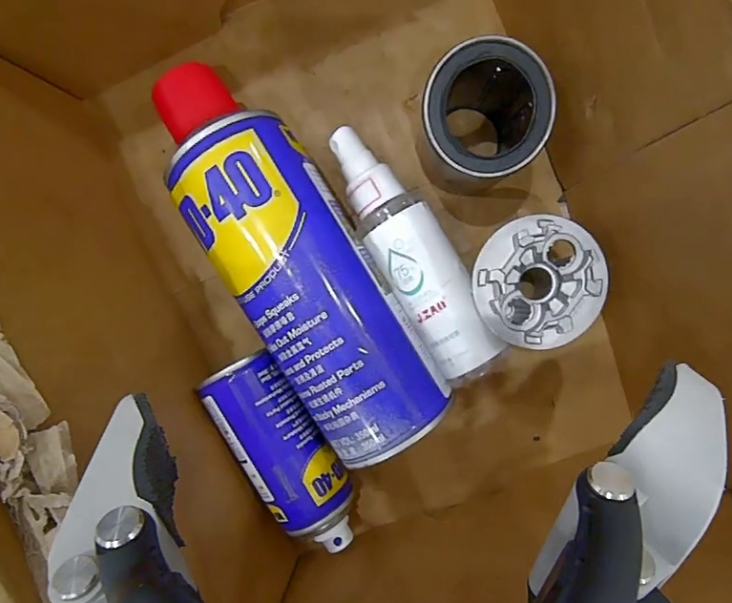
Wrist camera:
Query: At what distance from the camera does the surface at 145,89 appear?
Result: 26.5 centimetres
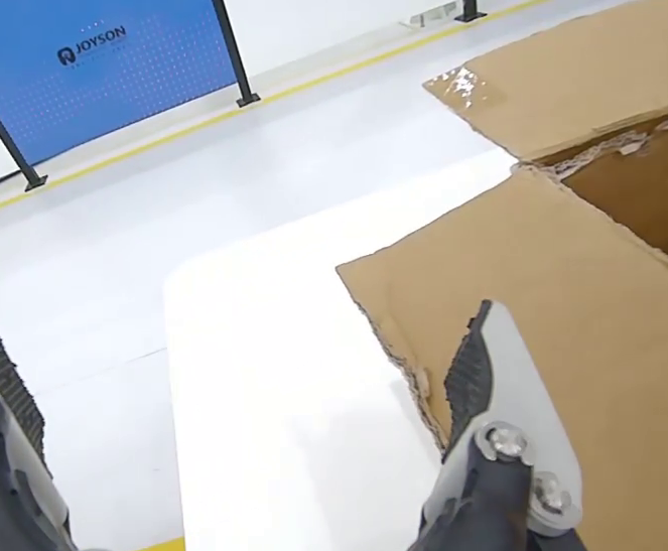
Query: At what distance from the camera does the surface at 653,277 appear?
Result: 17.9 centimetres
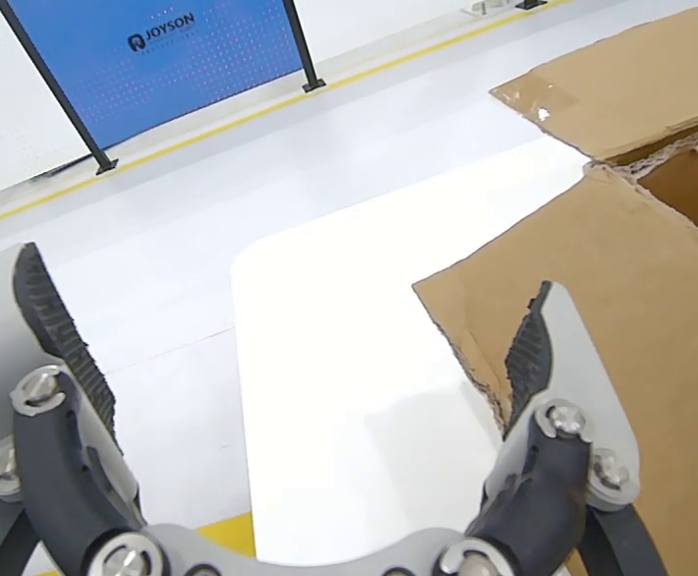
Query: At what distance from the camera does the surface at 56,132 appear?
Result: 248.6 centimetres
